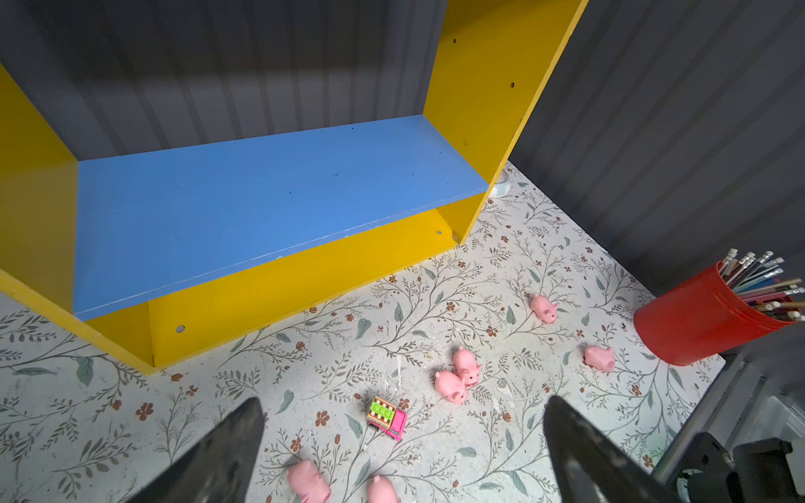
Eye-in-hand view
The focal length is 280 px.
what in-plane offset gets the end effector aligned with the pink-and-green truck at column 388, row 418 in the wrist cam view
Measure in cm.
Left: 1.4 centimetres, down: 22.5 centimetres.

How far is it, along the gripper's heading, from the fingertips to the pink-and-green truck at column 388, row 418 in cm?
15.4 centimetres.

